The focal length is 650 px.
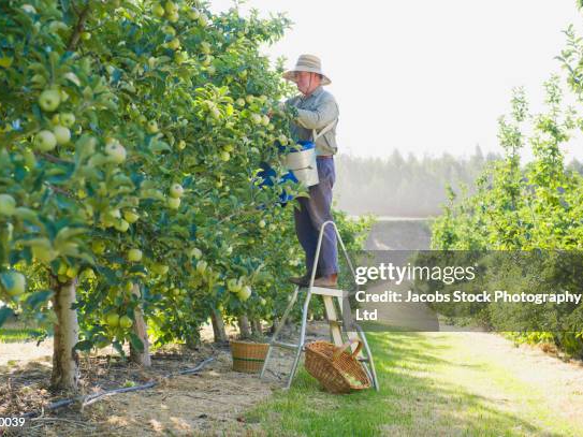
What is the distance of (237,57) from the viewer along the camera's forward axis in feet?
16.9

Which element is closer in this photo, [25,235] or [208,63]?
[25,235]

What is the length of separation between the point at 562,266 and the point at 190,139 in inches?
312

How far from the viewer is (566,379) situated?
8342 millimetres

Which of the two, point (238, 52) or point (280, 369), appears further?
point (280, 369)

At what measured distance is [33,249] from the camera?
5.50 ft

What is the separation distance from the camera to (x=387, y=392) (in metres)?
5.87

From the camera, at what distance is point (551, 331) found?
10130 mm

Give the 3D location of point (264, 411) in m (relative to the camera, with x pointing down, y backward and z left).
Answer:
(1.35, -4.52, 0.19)

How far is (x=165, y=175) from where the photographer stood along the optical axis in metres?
3.41

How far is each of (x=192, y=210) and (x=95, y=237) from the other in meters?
0.46

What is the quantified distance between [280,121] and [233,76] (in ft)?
1.70

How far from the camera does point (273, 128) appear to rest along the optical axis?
5.05 metres

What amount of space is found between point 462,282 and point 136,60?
19.1 metres

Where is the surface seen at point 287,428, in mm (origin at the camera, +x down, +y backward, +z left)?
(1329, -4078, 27)

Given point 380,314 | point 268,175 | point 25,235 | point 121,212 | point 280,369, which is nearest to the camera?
point 25,235

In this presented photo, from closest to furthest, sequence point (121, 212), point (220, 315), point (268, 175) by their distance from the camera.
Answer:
point (121, 212), point (268, 175), point (220, 315)

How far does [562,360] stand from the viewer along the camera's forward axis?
10.6 meters

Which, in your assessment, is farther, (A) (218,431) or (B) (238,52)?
(B) (238,52)

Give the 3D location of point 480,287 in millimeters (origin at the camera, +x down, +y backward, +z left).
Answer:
(1836, -17315, -5047)

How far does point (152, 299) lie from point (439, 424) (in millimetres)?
2724

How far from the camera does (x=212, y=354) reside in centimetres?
779

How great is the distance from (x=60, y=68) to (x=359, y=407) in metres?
3.73
